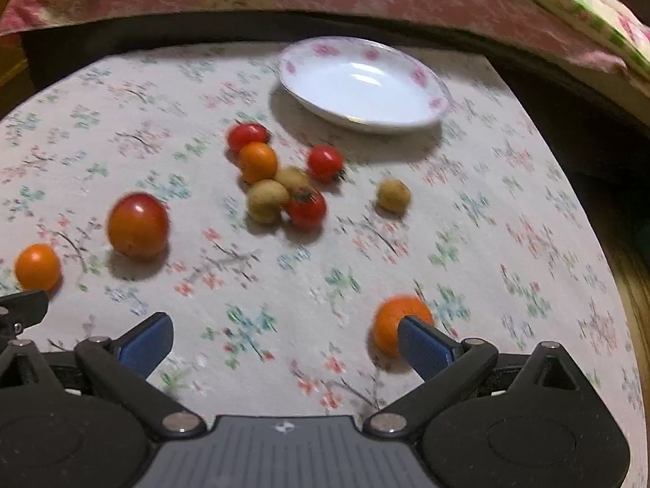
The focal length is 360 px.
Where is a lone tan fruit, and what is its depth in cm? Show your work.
Location: (393, 194)
Edges: (376, 191), (411, 202)
Apparent size = sqrt((411 - 376)^2 + (202 - 191)^2) = 37 px
Actual size: about 2.7 cm
Distance = focal length * actual size / apparent size = 360 * 2.7 / 37 = 26.3 cm
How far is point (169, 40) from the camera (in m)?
0.409
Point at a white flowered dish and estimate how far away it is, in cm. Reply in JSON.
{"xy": [364, 83], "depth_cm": 36.3}
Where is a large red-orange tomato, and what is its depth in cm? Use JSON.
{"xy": [138, 225], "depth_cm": 19.9}
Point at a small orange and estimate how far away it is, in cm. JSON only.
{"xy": [38, 267], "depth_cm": 18.3}
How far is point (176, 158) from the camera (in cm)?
28.2
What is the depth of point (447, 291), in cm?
22.2
